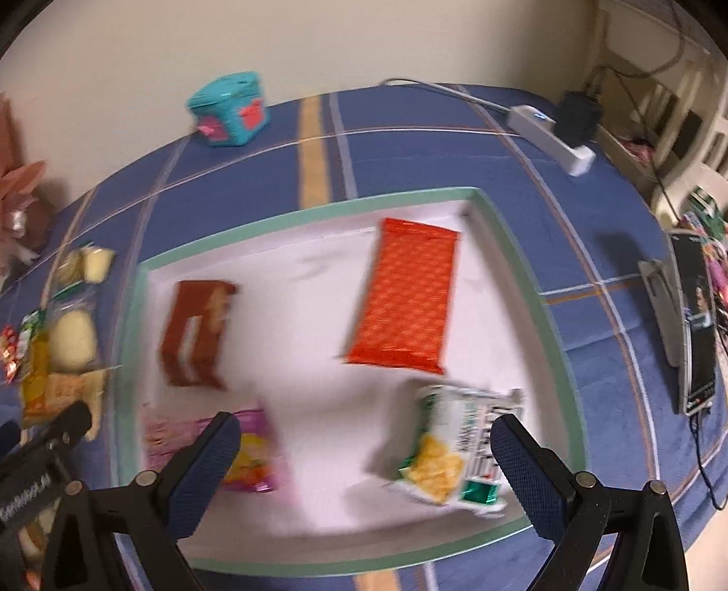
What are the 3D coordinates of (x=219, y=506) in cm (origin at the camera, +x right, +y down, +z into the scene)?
(-9.2, 13.1, 13.9)

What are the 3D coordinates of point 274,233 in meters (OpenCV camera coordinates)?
(-0.068, -0.048, 0.221)

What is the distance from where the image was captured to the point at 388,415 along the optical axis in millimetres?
166

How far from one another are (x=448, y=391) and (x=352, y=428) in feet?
0.195

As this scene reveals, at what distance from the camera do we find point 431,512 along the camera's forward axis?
13.5 cm

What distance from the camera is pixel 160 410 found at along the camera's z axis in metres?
0.171

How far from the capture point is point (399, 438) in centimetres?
15.9

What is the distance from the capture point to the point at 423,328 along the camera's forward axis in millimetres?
180

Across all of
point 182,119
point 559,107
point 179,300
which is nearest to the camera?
point 179,300

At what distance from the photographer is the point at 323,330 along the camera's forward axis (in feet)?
0.639

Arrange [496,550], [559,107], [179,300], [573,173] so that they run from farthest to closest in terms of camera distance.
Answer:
1. [573,173]
2. [559,107]
3. [179,300]
4. [496,550]

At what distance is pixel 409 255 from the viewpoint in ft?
0.687

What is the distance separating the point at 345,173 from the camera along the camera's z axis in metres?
0.271

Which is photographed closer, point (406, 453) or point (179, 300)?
point (406, 453)

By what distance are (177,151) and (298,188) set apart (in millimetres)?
259

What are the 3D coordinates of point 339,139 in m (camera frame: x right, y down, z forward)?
(-0.027, -0.174, 0.302)

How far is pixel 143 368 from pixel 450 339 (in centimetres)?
22.8

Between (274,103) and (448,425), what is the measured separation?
1.549 feet

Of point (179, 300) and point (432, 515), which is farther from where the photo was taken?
point (179, 300)

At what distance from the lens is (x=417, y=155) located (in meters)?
0.281

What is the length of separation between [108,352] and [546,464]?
321 mm

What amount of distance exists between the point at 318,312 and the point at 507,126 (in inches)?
13.49

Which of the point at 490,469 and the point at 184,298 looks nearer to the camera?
the point at 490,469
